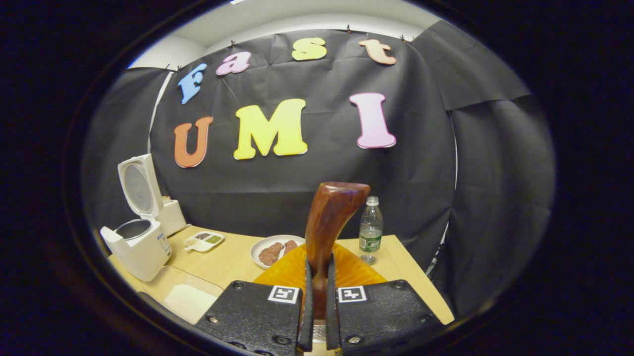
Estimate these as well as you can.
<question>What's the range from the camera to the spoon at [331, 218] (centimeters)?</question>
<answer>8.5 cm.</answer>
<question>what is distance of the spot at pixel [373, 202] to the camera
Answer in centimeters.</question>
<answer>Close to 37.2 cm.</answer>
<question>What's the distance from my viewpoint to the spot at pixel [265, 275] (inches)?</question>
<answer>I'd say 3.1 in.</answer>
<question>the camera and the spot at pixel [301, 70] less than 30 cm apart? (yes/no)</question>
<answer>No</answer>
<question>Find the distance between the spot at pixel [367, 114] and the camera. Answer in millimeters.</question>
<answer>610 mm or so.</answer>
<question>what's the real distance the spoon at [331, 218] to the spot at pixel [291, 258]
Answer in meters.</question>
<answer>Around 0.053 m, point to point.</answer>
